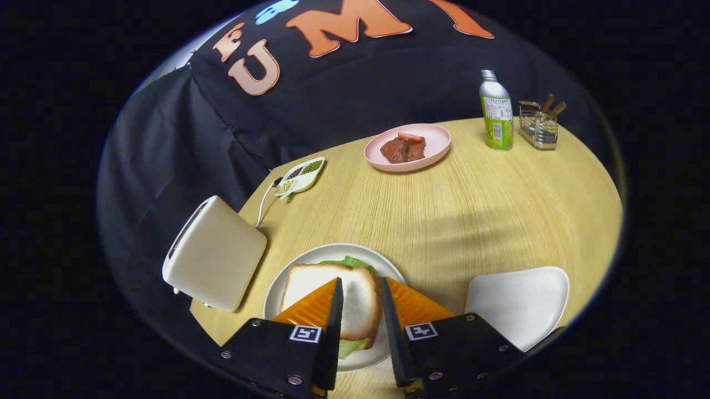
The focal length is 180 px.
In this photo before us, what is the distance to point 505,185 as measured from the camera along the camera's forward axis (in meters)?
0.228

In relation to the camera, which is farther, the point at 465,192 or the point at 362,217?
the point at 362,217

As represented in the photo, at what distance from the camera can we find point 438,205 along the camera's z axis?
266 millimetres

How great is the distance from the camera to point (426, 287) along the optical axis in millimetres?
182

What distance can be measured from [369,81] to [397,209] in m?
0.527

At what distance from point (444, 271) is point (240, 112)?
1.147 m

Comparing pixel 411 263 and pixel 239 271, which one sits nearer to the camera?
pixel 411 263

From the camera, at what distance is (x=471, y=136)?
1.168ft

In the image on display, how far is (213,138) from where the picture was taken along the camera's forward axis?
0.728 metres

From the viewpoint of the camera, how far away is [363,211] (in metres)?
0.328

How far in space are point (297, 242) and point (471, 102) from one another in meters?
0.696

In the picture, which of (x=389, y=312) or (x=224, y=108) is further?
(x=224, y=108)

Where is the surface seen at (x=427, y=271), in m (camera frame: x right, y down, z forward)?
(0.082, 0.090, 0.198)

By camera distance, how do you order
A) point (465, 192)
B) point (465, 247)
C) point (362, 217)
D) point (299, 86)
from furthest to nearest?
point (299, 86) → point (362, 217) → point (465, 192) → point (465, 247)

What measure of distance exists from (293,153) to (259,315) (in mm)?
902

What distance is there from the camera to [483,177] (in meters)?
0.261

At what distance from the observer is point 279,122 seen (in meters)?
0.742

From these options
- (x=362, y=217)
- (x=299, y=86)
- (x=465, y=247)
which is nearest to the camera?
(x=465, y=247)

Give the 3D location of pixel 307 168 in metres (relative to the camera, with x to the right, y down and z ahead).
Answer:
(-0.166, -0.138, 0.550)

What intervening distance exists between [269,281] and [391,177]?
0.339m

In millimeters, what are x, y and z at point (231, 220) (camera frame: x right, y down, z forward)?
(-237, 30, 274)

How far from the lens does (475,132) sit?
0.359 meters

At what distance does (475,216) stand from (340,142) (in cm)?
68.8
